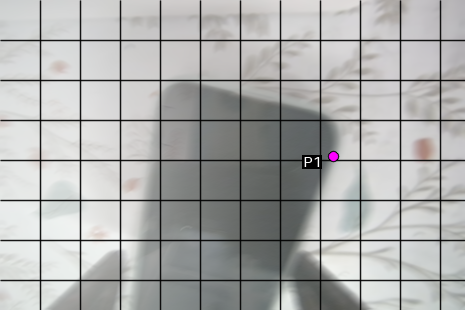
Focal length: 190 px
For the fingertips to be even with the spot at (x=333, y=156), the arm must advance 10 mm.
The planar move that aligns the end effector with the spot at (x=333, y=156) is 54 mm right and 50 mm up.
